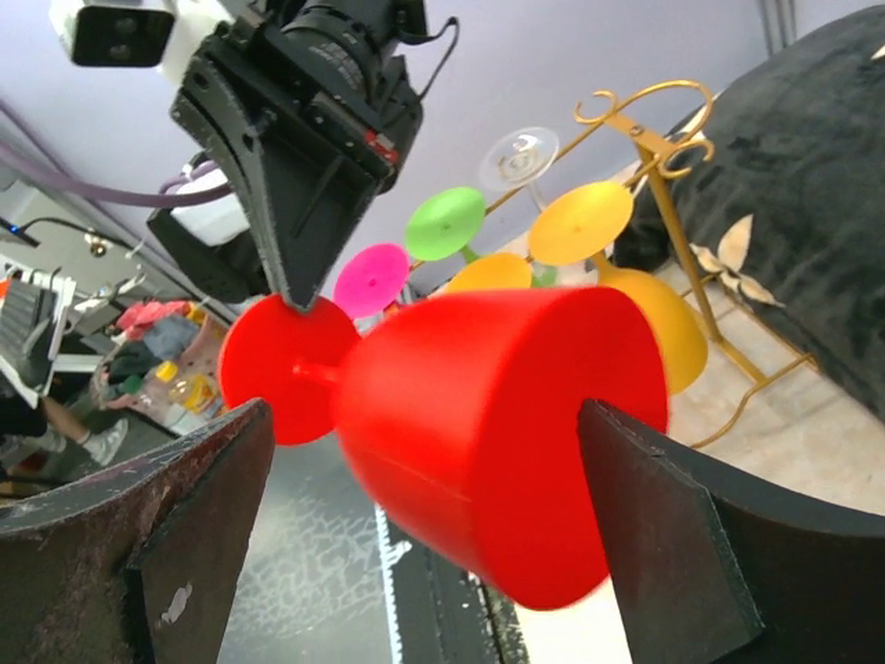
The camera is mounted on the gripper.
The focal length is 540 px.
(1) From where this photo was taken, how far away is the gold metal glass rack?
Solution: The camera is separated from the gold metal glass rack by 369 mm.
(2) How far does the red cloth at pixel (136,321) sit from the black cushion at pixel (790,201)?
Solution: Taking depth into account, the black cushion at pixel (790,201) and the red cloth at pixel (136,321) are 1028 mm apart.
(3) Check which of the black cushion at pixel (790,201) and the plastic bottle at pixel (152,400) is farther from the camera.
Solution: Between the black cushion at pixel (790,201) and the plastic bottle at pixel (152,400), the more distant from the lens is the plastic bottle.
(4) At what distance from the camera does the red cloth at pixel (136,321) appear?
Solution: The red cloth at pixel (136,321) has a depth from the camera of 1001 mm.
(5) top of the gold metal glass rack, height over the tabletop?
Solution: Measured up from the tabletop, the highest point of the gold metal glass rack is at 331 mm.
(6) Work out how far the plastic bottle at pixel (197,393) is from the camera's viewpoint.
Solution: The image puts the plastic bottle at pixel (197,393) at a depth of 918 mm.
